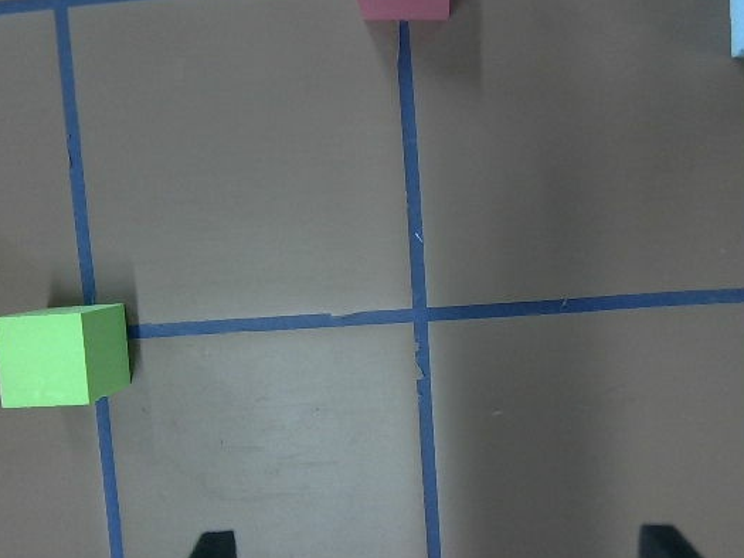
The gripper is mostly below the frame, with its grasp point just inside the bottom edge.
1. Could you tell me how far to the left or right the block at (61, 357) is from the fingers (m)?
Around 0.22 meters to the left.
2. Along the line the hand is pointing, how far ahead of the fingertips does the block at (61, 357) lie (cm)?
Still 26 centimeters.
